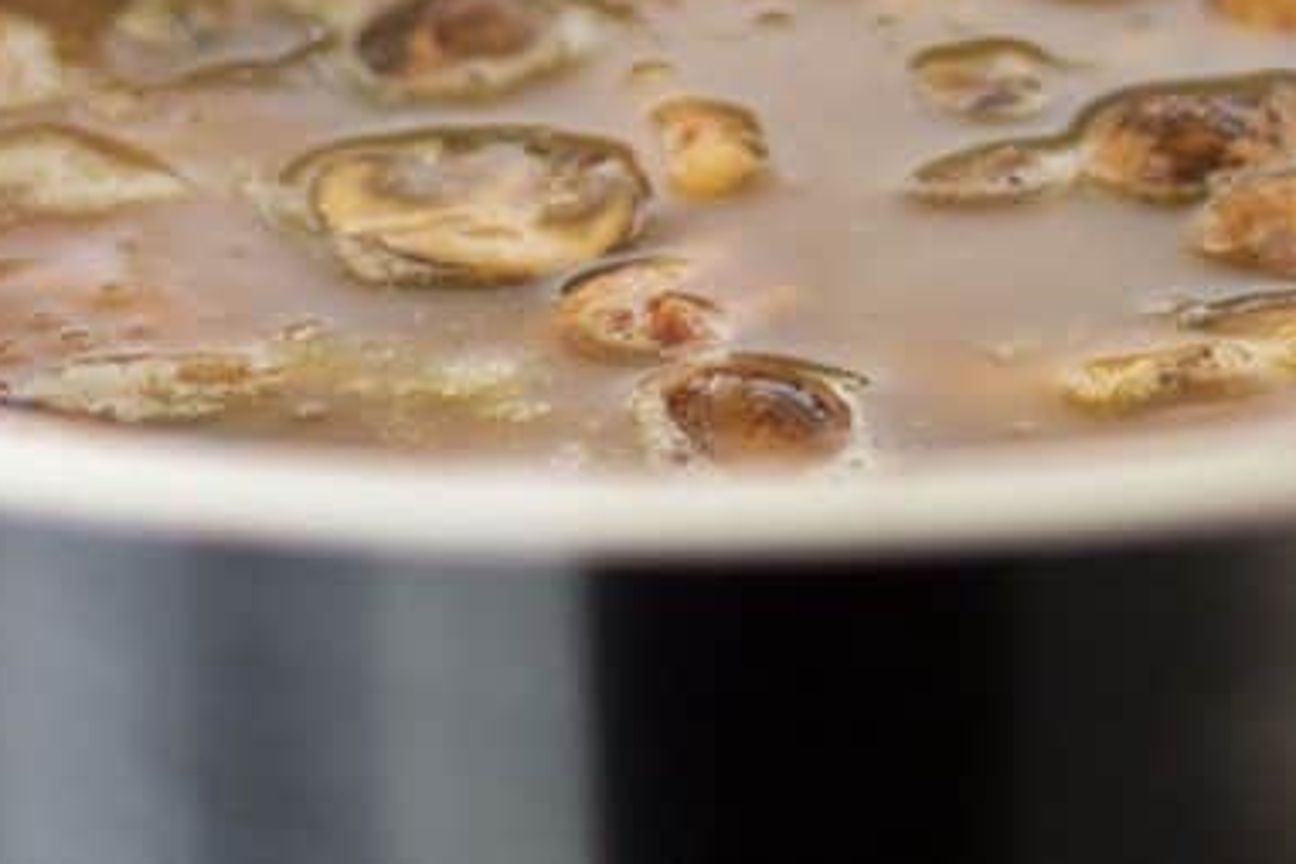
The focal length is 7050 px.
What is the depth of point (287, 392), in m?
0.63
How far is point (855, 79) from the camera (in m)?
0.68
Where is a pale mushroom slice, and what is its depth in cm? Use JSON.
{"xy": [467, 205], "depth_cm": 65.3}
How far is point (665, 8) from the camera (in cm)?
69.6
